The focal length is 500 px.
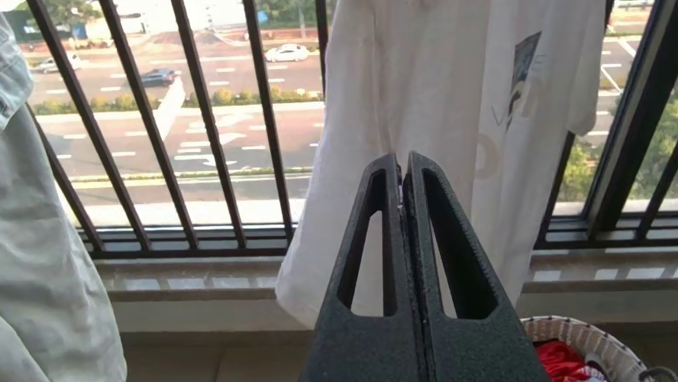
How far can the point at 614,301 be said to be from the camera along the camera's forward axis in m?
1.293

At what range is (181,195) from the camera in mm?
1315

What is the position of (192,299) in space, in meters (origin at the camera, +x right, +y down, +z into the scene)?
(-0.405, 0.300, 1.391)

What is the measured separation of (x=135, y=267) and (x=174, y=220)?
0.535 ft

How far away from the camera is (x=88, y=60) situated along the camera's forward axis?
3.586 feet

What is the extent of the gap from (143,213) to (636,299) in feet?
4.448

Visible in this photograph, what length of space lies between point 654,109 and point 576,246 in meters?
0.405

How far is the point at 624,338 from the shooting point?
138.9cm

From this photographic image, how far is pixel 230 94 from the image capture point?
1.111 metres

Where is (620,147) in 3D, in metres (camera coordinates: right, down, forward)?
(0.641, -0.098, 1.096)

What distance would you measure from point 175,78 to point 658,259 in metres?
1.282

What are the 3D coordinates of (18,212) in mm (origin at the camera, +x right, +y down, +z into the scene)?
(-425, 29, 669)

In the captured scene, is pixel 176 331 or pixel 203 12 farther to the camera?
pixel 176 331

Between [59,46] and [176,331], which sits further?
[176,331]

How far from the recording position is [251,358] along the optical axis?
137.6 cm

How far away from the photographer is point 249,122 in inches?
45.56

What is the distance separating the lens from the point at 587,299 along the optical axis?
1.294 meters

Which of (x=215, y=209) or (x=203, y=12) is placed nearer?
(x=203, y=12)

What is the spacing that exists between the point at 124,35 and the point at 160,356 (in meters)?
0.854

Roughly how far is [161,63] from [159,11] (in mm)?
115

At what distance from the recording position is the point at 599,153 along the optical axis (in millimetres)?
1150
